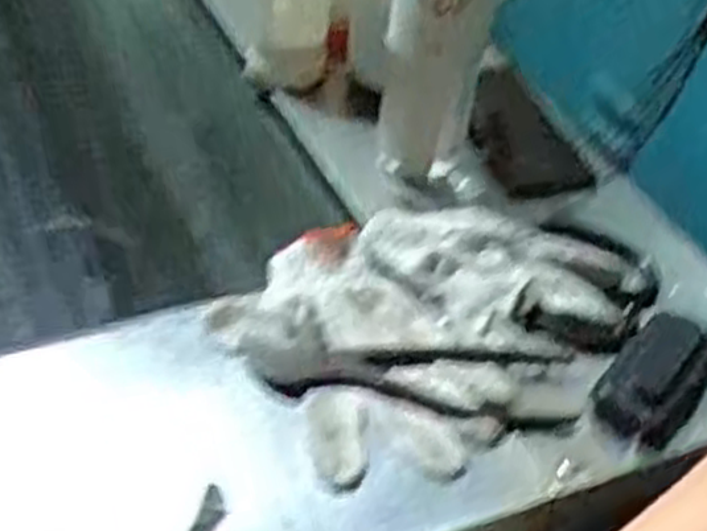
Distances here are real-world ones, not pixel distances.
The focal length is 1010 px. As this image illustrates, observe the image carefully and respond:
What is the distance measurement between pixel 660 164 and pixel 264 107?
1.041 feet

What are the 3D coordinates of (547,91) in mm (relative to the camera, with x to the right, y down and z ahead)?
(151, -135, 777)

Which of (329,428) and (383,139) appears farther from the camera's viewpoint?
(383,139)

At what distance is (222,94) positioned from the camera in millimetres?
777

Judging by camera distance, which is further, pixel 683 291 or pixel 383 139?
pixel 383 139

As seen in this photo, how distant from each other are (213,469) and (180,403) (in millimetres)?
52

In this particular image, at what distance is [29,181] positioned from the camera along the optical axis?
68.2cm

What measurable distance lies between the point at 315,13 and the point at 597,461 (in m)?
0.41

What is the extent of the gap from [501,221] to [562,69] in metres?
0.17

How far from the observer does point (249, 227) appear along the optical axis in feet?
2.51

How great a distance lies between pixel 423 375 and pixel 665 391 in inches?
5.68

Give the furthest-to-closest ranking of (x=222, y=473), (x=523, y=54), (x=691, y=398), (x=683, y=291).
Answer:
(x=523, y=54) → (x=683, y=291) → (x=691, y=398) → (x=222, y=473)

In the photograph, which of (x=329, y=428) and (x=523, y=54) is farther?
(x=523, y=54)

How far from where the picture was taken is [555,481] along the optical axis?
0.56m

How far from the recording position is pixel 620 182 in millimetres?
779

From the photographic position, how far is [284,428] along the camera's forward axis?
566mm

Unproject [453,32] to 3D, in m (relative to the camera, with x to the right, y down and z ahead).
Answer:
(0.067, -0.155, 0.668)

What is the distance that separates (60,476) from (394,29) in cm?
35.5

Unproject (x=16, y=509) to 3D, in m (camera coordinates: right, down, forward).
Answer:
(-0.174, 0.126, 0.531)

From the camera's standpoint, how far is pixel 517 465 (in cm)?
56.1

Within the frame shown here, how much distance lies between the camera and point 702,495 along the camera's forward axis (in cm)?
45.3

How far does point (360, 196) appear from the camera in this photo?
2.688ft

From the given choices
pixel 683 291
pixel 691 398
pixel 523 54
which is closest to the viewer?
pixel 691 398
